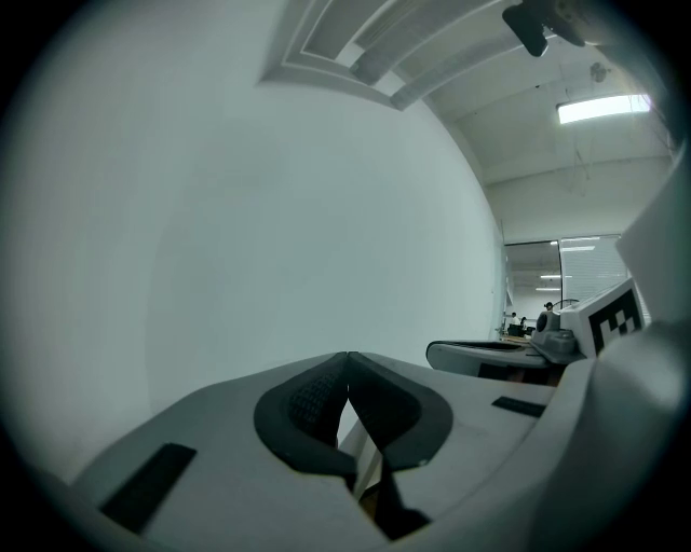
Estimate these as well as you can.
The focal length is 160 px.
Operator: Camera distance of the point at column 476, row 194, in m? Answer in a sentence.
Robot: Measured from the camera, the point at column 476, row 194 is 1.263 m away.
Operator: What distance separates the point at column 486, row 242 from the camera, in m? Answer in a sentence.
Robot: The point at column 486, row 242 sits 1.309 m from the camera.
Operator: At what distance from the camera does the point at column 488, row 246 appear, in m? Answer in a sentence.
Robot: The camera sees the point at column 488, row 246 at a depth of 1.367 m.
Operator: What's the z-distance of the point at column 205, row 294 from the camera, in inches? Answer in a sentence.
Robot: The point at column 205, row 294 has a depth from the camera of 9.6 in.
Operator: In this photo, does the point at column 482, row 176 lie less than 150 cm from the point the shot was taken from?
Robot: no
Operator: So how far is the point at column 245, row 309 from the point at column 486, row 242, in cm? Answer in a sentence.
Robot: In the real scene, the point at column 245, row 309 and the point at column 486, row 242 are separated by 192.9 cm, point to point.
